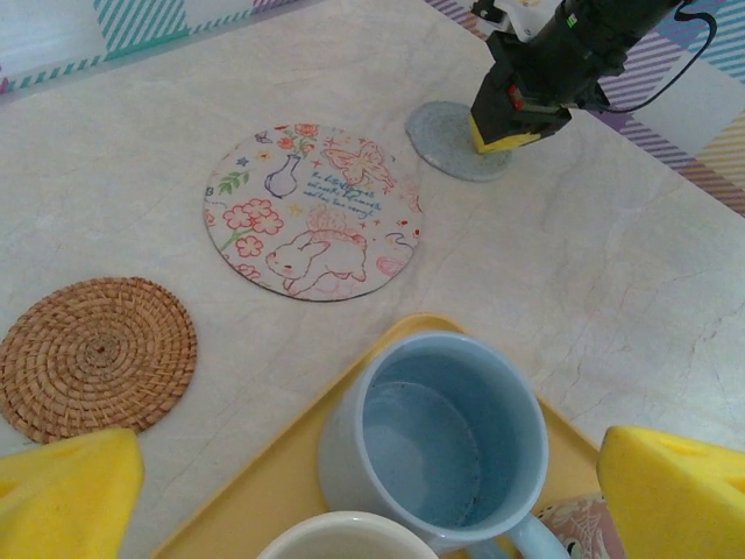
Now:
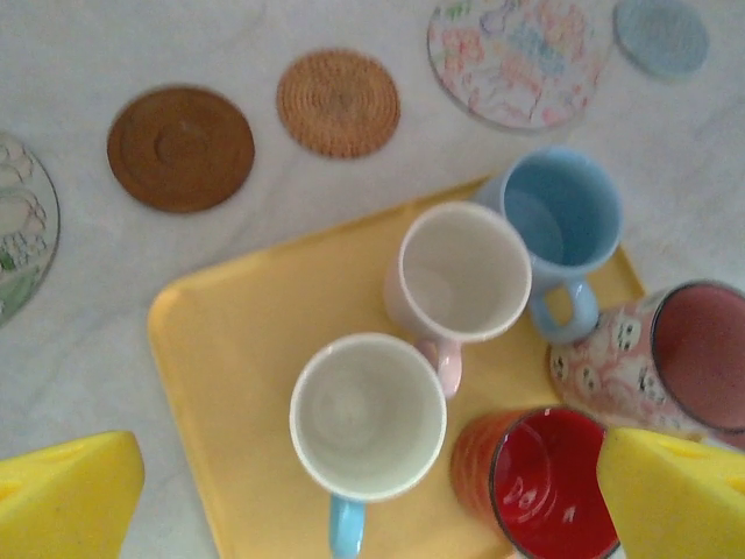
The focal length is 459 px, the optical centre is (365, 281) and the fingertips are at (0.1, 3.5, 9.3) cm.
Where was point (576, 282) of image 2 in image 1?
[523, 524]
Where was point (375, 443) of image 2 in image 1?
out of view
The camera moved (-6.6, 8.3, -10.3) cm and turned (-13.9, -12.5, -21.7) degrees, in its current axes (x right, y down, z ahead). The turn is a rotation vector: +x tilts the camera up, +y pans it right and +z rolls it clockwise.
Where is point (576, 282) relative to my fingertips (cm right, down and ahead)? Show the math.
Match in image 1: (523, 524)
Lens distortion: small
Without the rotation = (523, 524) rotated by (13.9, 12.5, 21.7) degrees = (537, 467)
Shift in y = 467 - 282 = 185 px
Pixels from centre = 467 - 281 = 186 px
Depth = (focal length * move down - pixels from centre * move ahead) / shift = (459 * 8.3 - 186 * (-10.3)) / 185 = (3809.7 - (-1915.8)) / 185 = 5725.5 / 185 = 30.9 cm
Right of the camera ~ 14.4 cm
Down from the camera ~ 0.1 cm
Offset = (right, down, depth) - fingertips = (14.4, 0.1, 30.9) - (0.1, 3.5, 9.3) = (14.3, -3.4, 21.6) cm
Between the fingers? no
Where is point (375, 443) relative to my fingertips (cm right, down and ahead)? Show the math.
Match in image 1: out of view, so can't triangulate
Depth ~ 31.0 cm
Right of the camera = (x - centre x) * depth / focal length = (375 - 365) * 31.0 / 459 = 0.7 cm
Down from the camera = (y - centre y) * depth / focal length = (443 - 281) * 31.0 / 459 = 10.9 cm
Offset = (right, down, depth) - fingertips = (0.7, 10.9, 31.0) - (0.1, 3.5, 9.3) = (0.6, 7.4, 21.7) cm
Between the fingers? no
